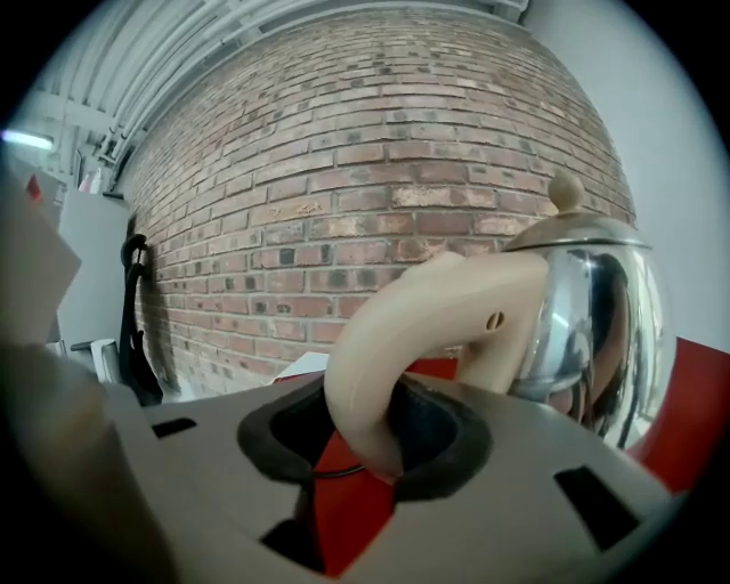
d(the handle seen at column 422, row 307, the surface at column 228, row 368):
0.657 metres
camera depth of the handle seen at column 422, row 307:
0.067 metres
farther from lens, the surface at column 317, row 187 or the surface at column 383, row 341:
The surface at column 317, row 187
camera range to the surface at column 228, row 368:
0.447 metres
